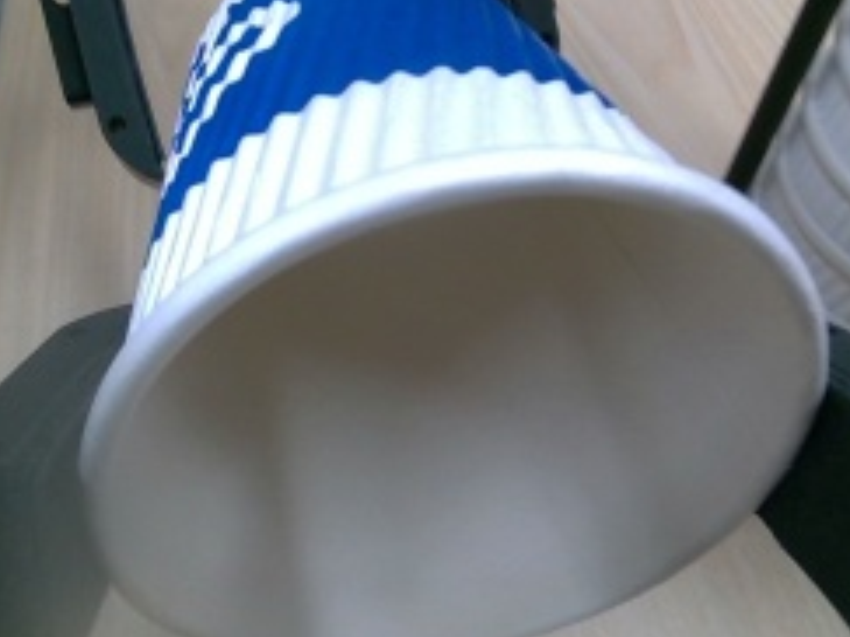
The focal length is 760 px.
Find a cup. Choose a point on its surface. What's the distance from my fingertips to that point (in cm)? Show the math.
Where the fingertips would meet: at (429, 344), depth ≈ 11.2 cm
Cup: at (459, 393), depth ≈ 9.4 cm
Forward = object depth - fingertip depth = 9.4 - 11.2 = -1.8 cm
Right of the fingertips ≈ 0.2 cm
Down from the fingertips ≈ 0.5 cm
Distance = √(forward² + right² + down²) = √((-1.8)² + 0.2² + 0.5²) = 1.9 cm
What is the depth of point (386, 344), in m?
0.09
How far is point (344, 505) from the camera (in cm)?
9.2
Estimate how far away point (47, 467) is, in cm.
6.4
